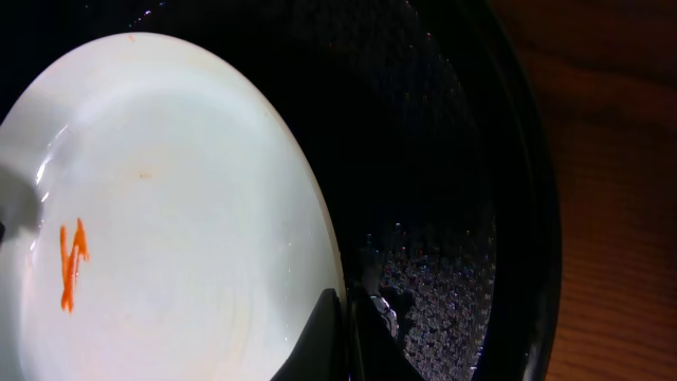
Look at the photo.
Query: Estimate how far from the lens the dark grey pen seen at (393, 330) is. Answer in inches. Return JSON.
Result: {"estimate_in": null}
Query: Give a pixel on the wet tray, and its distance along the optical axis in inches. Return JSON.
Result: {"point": [444, 159], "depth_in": 5.7}
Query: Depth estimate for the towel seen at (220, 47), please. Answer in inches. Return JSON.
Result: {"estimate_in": null}
